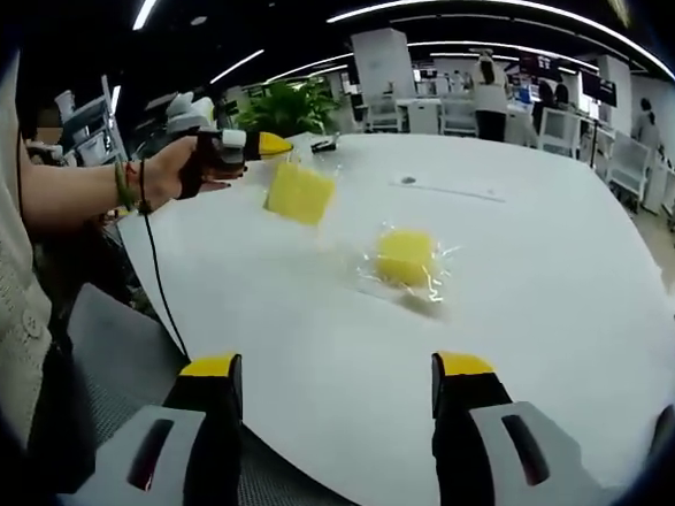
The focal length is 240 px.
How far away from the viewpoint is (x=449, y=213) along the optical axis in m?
0.44

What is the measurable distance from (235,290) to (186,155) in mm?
231

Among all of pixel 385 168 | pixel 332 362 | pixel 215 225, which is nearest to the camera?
pixel 332 362

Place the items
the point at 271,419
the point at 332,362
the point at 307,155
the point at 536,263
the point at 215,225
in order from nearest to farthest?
the point at 271,419
the point at 332,362
the point at 536,263
the point at 215,225
the point at 307,155

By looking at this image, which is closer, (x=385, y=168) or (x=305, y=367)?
(x=305, y=367)

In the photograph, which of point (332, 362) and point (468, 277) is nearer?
point (332, 362)

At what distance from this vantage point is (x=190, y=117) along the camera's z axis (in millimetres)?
245

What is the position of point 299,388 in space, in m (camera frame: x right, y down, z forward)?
(-0.041, 0.147, 0.233)

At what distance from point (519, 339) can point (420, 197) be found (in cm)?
38.0

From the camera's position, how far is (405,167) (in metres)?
0.69

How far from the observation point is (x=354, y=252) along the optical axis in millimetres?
403

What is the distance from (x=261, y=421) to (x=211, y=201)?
0.81 m

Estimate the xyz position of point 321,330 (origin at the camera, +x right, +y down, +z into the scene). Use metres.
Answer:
(-0.020, 0.097, 0.292)

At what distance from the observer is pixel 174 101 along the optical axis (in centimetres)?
23.7

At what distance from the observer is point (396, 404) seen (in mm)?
200

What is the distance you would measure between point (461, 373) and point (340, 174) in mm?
706

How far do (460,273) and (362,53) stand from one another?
579.7 cm

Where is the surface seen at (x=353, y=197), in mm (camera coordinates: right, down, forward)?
(39, -134, 574)

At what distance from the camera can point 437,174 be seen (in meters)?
0.60

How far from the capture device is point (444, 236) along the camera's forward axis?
0.39 m

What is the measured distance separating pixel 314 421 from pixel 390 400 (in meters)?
0.08

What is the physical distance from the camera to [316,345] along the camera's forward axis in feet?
0.90

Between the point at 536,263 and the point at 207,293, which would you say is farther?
the point at 207,293
